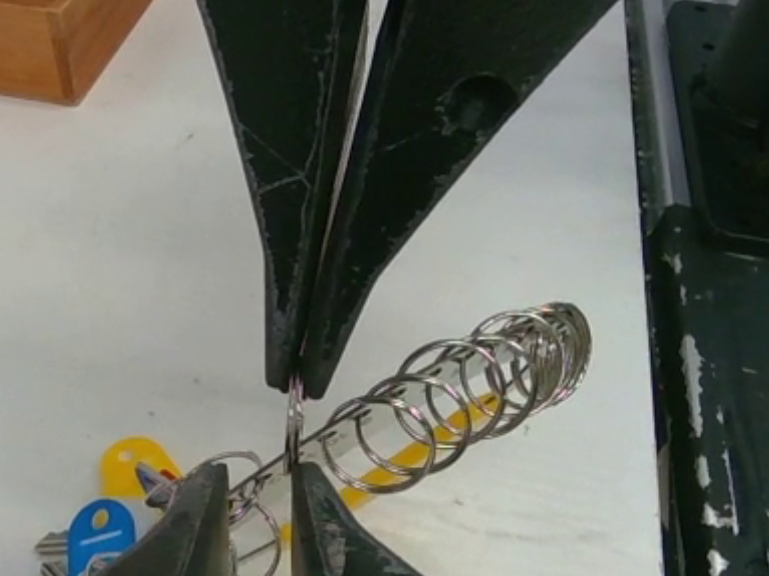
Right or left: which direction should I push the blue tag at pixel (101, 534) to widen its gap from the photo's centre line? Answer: left
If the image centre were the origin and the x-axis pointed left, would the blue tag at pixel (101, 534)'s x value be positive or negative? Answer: positive
